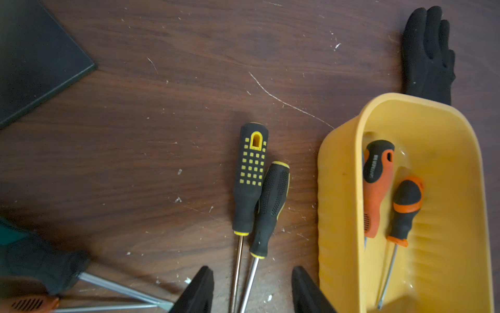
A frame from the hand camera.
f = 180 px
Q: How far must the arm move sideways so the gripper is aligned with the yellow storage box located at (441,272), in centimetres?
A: 21.9 centimetres to the right.
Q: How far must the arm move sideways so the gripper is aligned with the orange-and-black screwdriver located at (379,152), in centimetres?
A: 13.9 centimetres to the right.
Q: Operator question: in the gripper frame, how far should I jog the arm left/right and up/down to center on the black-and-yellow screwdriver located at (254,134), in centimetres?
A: 0.3 centimetres to the right and 4.4 centimetres up.
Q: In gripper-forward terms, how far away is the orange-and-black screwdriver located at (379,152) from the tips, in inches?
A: 4.5 inches.
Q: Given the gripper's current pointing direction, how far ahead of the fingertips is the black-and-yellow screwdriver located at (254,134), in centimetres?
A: 8.5 centimetres.
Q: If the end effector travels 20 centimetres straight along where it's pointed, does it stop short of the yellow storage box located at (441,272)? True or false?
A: False.
